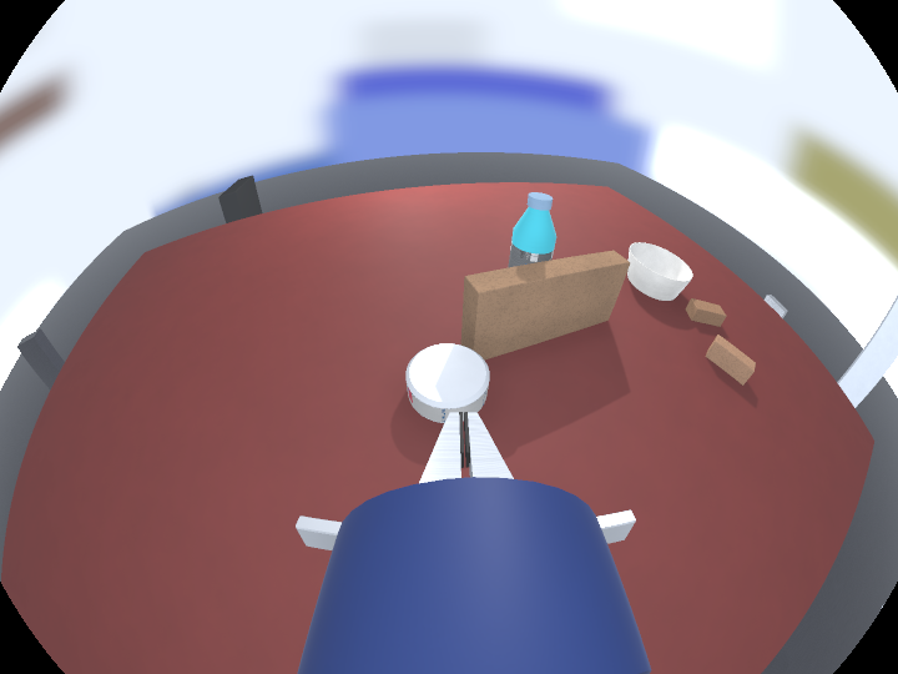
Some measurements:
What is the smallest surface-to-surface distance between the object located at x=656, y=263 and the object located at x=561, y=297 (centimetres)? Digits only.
11.6

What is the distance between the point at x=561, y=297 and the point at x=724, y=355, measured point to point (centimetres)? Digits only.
28.7

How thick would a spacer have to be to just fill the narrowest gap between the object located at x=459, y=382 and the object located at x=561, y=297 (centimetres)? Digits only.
0.6

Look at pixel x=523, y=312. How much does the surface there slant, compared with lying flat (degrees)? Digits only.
90

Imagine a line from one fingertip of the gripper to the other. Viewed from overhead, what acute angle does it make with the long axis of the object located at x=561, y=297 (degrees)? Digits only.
22

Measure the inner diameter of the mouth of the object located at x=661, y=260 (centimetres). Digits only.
13.0

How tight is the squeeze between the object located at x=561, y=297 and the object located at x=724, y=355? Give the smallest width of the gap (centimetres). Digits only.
17.5

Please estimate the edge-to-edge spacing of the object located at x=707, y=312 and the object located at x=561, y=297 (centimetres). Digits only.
18.2

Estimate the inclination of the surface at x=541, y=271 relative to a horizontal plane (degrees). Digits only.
0

